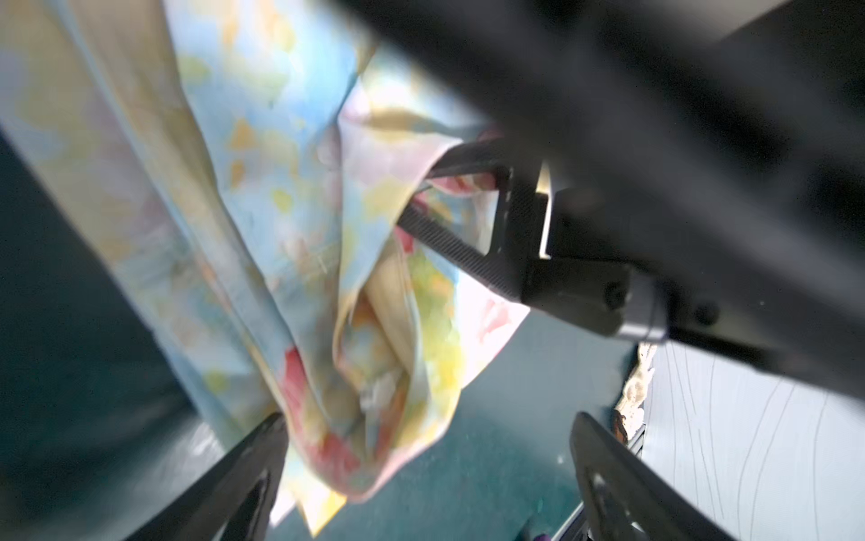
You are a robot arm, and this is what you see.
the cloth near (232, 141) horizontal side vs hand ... Left
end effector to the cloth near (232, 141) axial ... 3.6 centimetres
